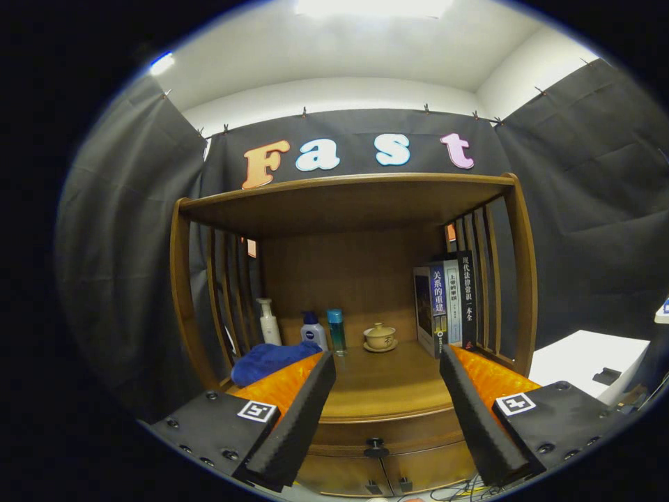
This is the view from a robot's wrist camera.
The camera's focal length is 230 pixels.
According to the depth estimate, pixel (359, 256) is 24.4 inches from the camera.
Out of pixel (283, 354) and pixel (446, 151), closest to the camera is pixel (283, 354).
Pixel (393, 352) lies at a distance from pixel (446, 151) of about 46.8 inches.
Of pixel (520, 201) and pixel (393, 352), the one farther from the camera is pixel (393, 352).
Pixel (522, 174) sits 37.2 inches from the camera.
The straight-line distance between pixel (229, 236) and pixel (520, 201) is 22.7 inches.
